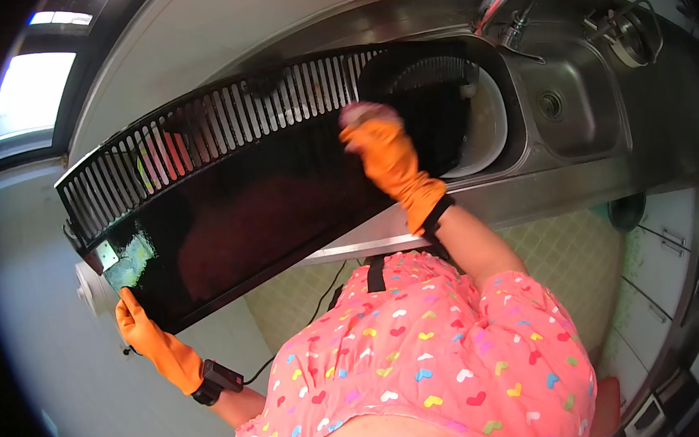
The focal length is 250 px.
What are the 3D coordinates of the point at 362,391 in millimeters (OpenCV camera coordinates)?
(8, 153, 187)

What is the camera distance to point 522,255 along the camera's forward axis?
1159 mm

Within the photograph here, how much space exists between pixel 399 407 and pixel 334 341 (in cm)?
12.1

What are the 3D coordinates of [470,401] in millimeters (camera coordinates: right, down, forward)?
(92, 146, 145)

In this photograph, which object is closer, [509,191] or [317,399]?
[317,399]

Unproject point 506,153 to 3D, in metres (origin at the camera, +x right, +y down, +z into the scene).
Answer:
(0.364, -0.152, 0.498)

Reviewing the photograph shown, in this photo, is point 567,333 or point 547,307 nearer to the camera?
point 567,333

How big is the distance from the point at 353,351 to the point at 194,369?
25.3 centimetres

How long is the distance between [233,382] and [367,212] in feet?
1.287

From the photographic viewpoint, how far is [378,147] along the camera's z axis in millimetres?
380

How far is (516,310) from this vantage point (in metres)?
0.213

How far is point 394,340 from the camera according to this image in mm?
229

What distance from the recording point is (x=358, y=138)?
38.6 cm

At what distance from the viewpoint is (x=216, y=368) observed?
0.959 ft

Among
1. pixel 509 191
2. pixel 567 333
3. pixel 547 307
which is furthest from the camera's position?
pixel 509 191

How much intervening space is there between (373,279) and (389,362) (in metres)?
0.258

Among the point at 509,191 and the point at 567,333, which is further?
the point at 509,191

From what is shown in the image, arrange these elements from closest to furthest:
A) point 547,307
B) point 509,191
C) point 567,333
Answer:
point 567,333
point 547,307
point 509,191

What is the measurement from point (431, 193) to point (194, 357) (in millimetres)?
459

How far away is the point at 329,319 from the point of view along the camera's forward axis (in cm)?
32.8

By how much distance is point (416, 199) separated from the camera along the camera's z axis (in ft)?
1.319

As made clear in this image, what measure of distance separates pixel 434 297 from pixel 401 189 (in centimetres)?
20.4

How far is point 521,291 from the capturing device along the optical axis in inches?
9.49
